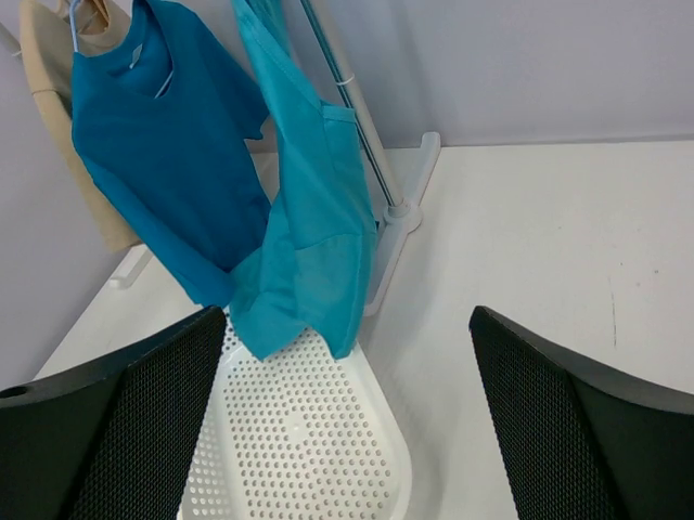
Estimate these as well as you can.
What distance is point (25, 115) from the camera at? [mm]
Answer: 727 mm.
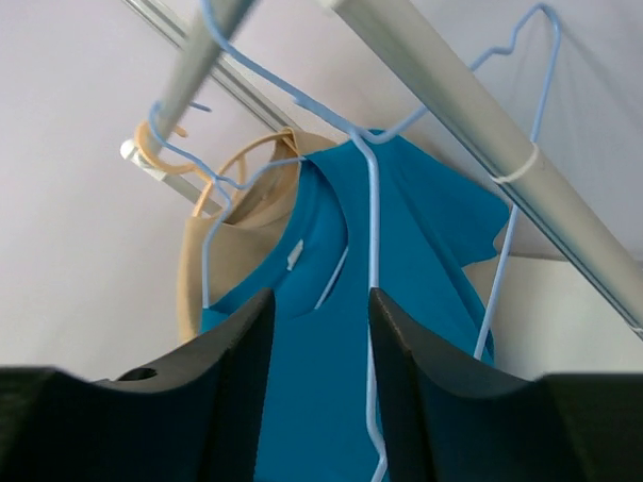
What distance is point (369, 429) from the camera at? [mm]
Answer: 369 mm.
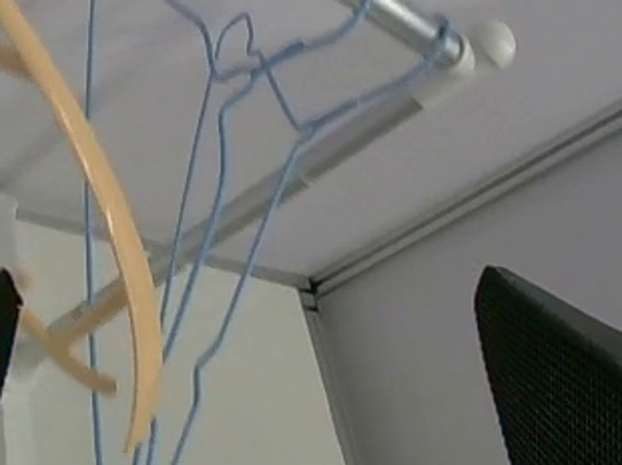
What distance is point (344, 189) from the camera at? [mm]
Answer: 1017 mm.
